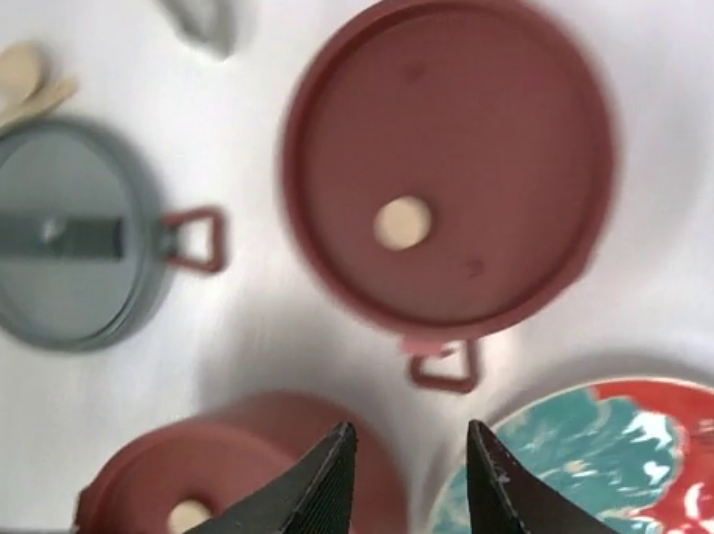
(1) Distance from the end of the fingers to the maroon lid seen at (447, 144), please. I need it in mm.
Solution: The maroon lid seen at (447, 144) is located 155 mm from the end effector's fingertips.
